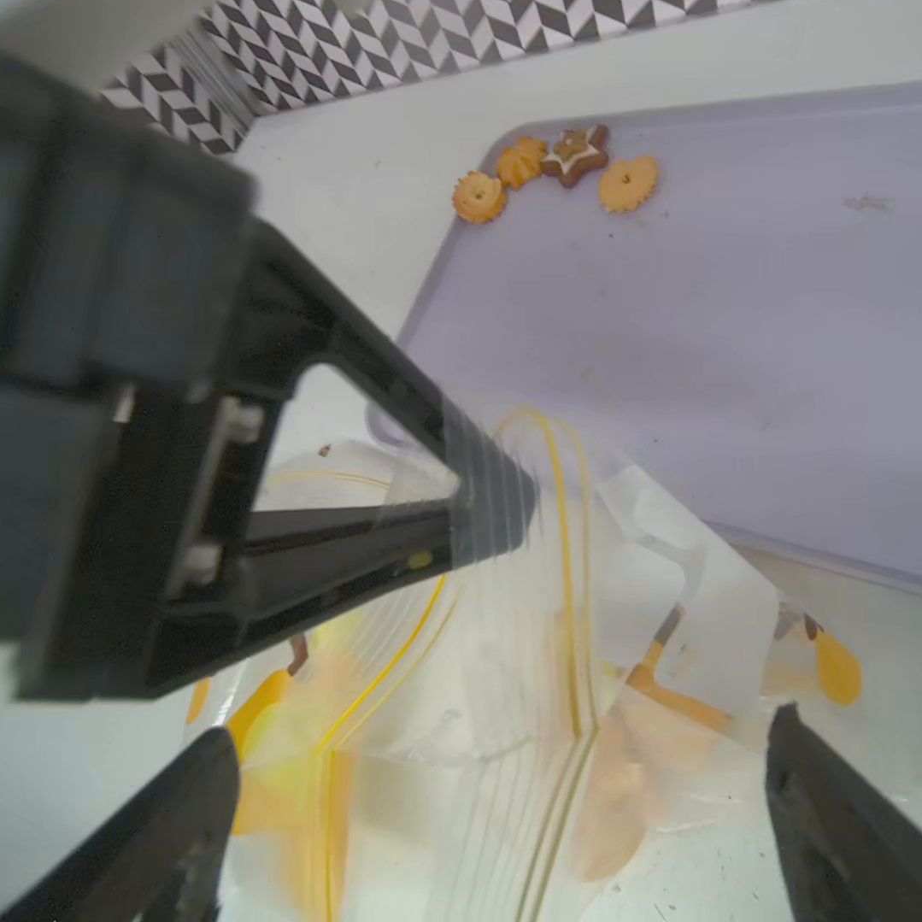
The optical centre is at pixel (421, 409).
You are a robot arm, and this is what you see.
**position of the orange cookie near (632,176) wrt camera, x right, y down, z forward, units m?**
(0.123, -0.150, 0.378)

